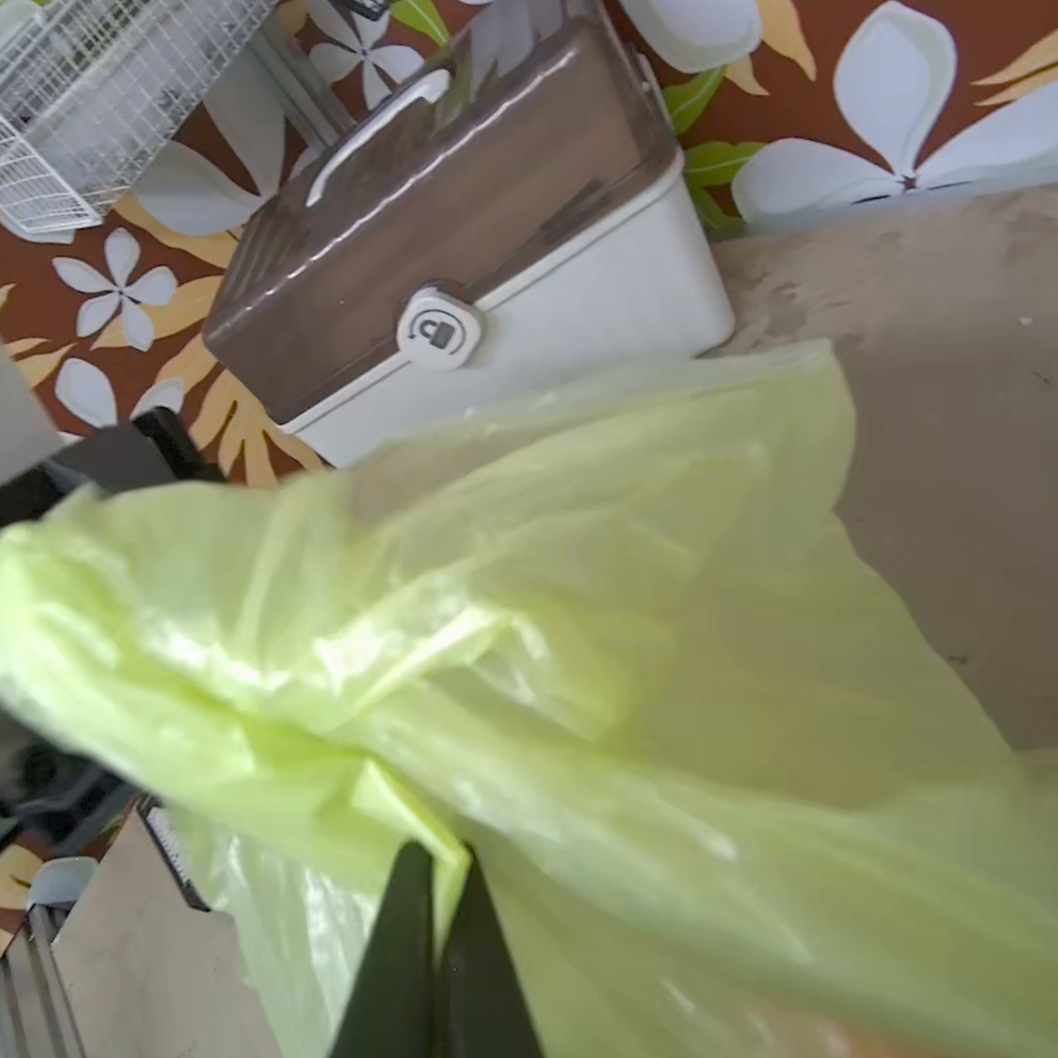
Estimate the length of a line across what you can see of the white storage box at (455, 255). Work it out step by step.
True size: about 31.0 cm
Endpoints: (244, 383), (669, 127)
Size in the image = sqrt((669 - 244)^2 + (383 - 127)^2) = 496 px
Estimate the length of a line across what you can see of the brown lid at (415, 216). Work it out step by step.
True size: about 30.5 cm
Endpoints: (227, 368), (625, 49)
Size in the image = sqrt((625 - 227)^2 + (368 - 49)^2) = 510 px
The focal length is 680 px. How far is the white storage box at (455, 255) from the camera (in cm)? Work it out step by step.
Depth = focal length * true size / size in the image = 680 * 31.0 / 496 = 42.5 cm
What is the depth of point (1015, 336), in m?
0.34
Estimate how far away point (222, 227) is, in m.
0.66
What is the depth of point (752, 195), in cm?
53.0
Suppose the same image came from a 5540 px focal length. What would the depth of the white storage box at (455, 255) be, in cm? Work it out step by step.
Depth = focal length * true size / size in the image = 5540 * 31.0 / 496 = 346.2 cm
